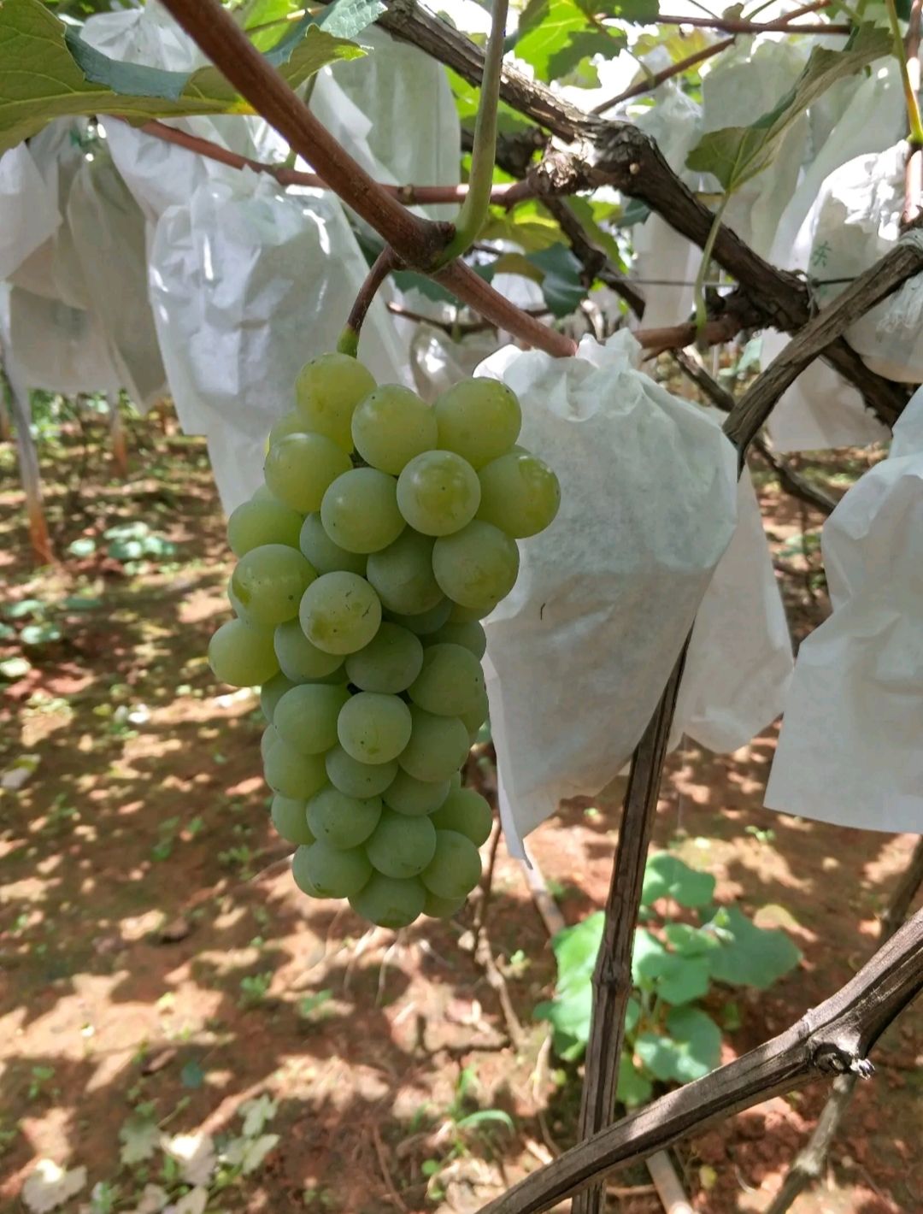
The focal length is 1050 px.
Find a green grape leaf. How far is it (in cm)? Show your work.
Pixel: (774, 124)
Endpoints: (696, 170), (883, 29)
Apparent span = √((883 - 696)² + (170 - 29)²) = 234 px
Real span ≈ 11.6 cm
Depth = focal length · real span / apparent span = 1050 · 11.6 / 234 = 52.1 cm
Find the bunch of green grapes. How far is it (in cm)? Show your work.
Pixel: (379, 626)
Endpoints: (364, 916), (393, 387)
Apparent span = √((393 - 364)² + (916 - 387)²) = 530 px
Real span ≈ 19.2 cm
Depth = focal length · real span / apparent span = 1050 · 19.2 / 530 = 38.0 cm
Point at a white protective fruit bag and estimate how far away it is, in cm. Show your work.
Pixel: (598, 569)
Endpoints: (518, 850), (631, 337)
Apparent span = √((631 - 518)² + (850 - 337)²) = 525 px
Real span ≈ 22.8 cm
Depth = focal length · real span / apparent span = 1050 · 22.8 / 525 = 45.6 cm
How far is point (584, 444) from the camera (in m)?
0.450
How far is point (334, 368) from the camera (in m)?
0.374
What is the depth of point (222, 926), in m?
1.411
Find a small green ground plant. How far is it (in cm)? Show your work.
Pixel: (666, 979)
Endpoints: (569, 1061), (746, 916)
Apparent span = √((746 - 569)² + (1061 - 916)²) = 229 px
Real span ≈ 24.7 cm
Depth = focal length · real span / apparent span = 1050 · 24.7 / 229 = 113.3 cm
